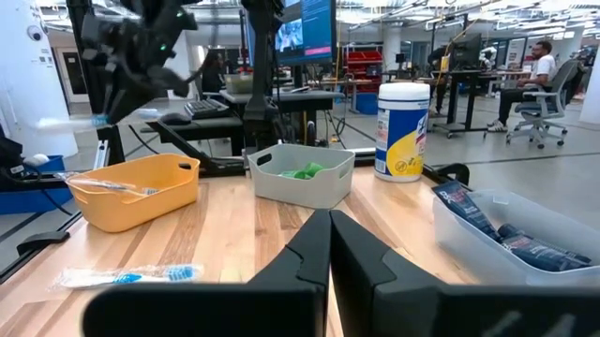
In this image, is the grey bin at [317, 192] narrower than 48 centimeters? -> Yes.
What is the depth value of the yellow bin at [115, 211]? -> About 47.9 centimeters from the camera.
